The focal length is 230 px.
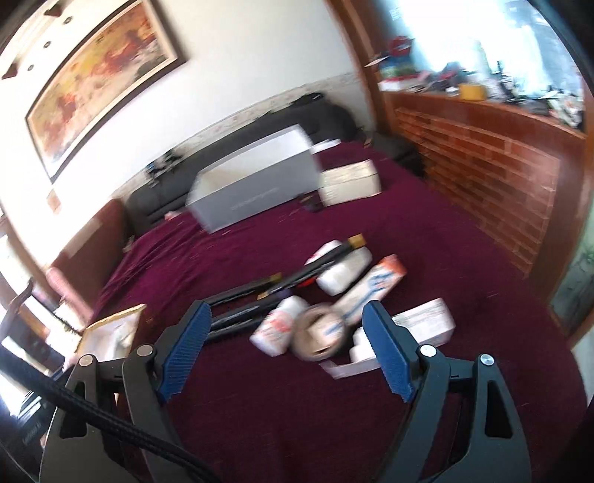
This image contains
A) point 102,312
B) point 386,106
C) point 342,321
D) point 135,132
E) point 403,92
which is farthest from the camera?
point 135,132

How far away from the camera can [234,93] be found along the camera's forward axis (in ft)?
4.47

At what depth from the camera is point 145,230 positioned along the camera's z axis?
1530 millimetres

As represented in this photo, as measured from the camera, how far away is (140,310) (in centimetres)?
33.4

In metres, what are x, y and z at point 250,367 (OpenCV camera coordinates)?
(-0.039, 0.140, 0.233)

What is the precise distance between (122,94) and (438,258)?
208.6cm

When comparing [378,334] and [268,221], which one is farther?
[268,221]

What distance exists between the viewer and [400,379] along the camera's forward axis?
65 mm

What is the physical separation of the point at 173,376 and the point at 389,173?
1.596 ft

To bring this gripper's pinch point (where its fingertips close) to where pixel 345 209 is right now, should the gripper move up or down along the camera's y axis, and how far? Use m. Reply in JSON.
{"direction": "up", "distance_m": 0.100}

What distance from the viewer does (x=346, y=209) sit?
0.40 meters

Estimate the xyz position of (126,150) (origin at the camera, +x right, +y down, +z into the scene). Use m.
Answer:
(-1.297, -0.768, 1.428)

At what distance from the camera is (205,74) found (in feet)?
4.07

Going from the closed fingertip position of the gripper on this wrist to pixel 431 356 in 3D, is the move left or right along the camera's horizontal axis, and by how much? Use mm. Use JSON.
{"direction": "right", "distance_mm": 52}

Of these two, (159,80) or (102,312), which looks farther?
(159,80)

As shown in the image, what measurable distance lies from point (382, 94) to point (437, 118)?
529 mm

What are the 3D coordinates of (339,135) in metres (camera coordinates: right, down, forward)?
(0.352, -0.707, 1.339)

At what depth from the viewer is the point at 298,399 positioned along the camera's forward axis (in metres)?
0.18

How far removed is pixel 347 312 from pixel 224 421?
181mm

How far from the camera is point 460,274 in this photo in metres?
0.21

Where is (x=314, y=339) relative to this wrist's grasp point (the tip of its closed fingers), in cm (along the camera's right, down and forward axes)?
(2.8, 5.9, 8.7)

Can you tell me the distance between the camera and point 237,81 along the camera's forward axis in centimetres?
131.4

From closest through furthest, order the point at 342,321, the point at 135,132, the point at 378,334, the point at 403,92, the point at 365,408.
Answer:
the point at 378,334 < the point at 365,408 < the point at 342,321 < the point at 403,92 < the point at 135,132

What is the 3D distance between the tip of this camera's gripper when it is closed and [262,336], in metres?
0.11

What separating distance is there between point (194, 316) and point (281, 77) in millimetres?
1755

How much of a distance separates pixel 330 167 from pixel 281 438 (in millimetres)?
555

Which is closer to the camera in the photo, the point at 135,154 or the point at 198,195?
the point at 198,195
